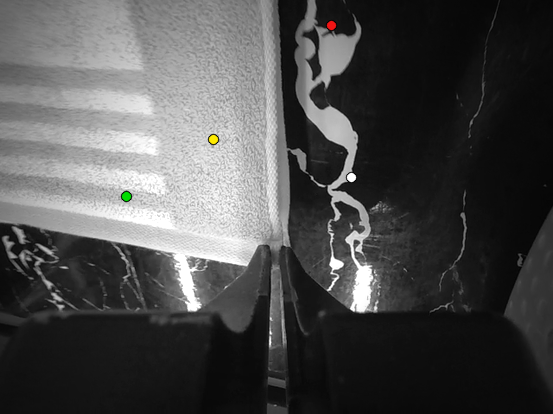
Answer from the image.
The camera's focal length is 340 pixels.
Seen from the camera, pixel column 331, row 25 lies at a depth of 11.8 cm.
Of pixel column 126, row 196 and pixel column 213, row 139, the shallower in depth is pixel column 213, row 139.
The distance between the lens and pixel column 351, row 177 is 14.5 cm.
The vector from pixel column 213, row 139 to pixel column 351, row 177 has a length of 6.1 cm.
